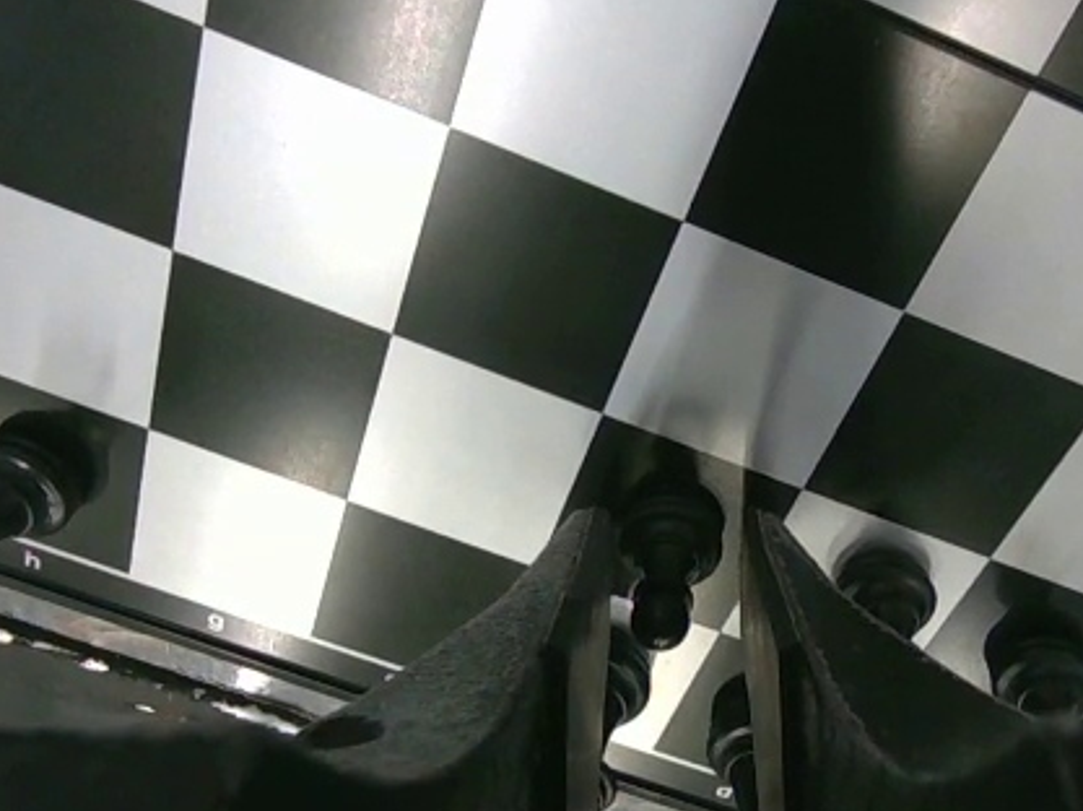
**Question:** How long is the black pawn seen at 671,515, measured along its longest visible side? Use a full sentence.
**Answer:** In the real world, the longest dimension of the black pawn seen at 671,515 is about 0.024 metres.

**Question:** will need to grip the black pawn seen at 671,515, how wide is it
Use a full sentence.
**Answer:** For the black pawn seen at 671,515, the width is 0.014 metres.

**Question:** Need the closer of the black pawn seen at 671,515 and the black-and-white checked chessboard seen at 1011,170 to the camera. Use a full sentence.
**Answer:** In the comparison between the black pawn seen at 671,515 and the black-and-white checked chessboard seen at 1011,170, the closer to the camera is the black-and-white checked chessboard.

